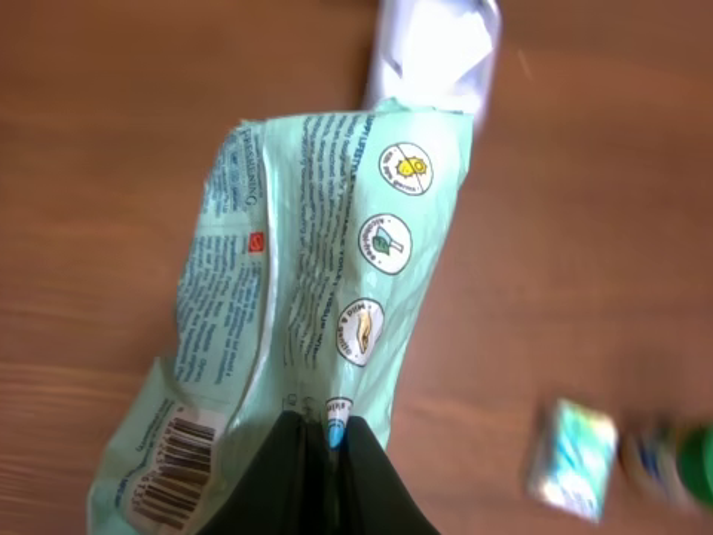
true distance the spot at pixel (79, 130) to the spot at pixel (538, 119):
43.2 cm
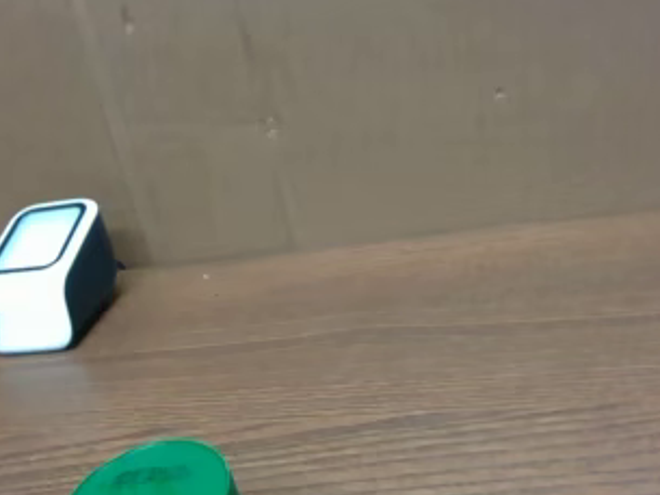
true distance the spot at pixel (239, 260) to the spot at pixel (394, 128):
19.0 cm
